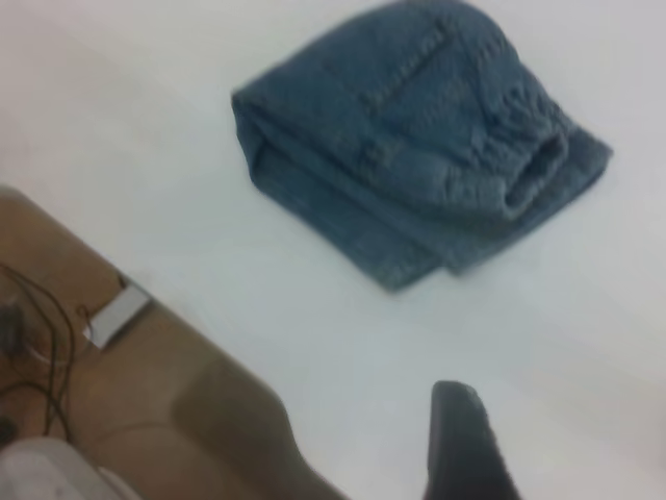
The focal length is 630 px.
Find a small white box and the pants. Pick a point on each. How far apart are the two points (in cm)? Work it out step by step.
Small white box: at (113, 313), depth ~ 50.6 cm
Pants: at (417, 135), depth ~ 55.1 cm
Gap in the image plane ~ 29.0 cm
Depth gap = 55.1 - 50.6 = 4.5 cm
Total distance = sqrt(gap in the image plane**2 + depth gap**2) = sqrt(29.0**2 + 4.5**2) = 29.3 cm
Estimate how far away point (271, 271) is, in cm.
51.3
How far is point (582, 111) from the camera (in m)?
0.587
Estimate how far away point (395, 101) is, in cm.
57.0
